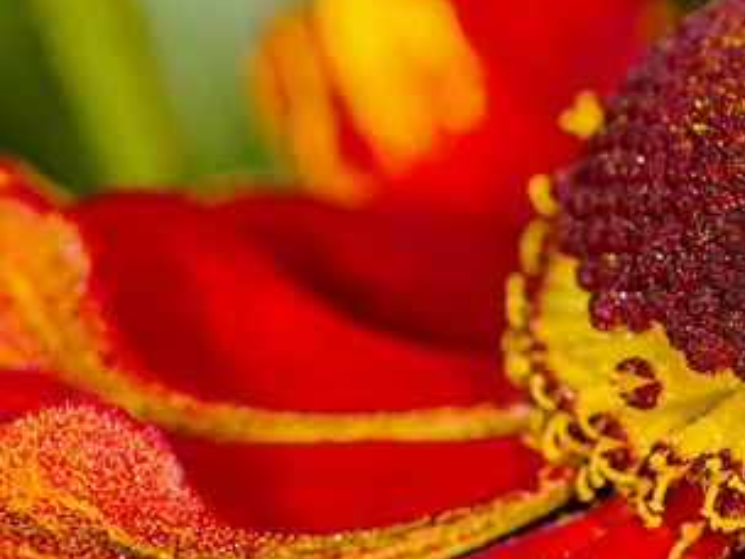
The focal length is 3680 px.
(1) In the actual world, the drooping red petal at (260, 317) is how far from pixel (599, 224)?
Solution: 11 millimetres
(2) distance from pixel (471, 278) to pixel (398, 386)?
Solution: 6 millimetres
(3) I want to know how far pixel (599, 224) is from the camera.
Solution: 95 millimetres
(4) So is the drooping red petal at (260, 317) further from the camera than 70 millimetres, would you say?
Solution: yes
(5) I'd like the distance from the camera to pixel (471, 278).
Solution: 105 millimetres
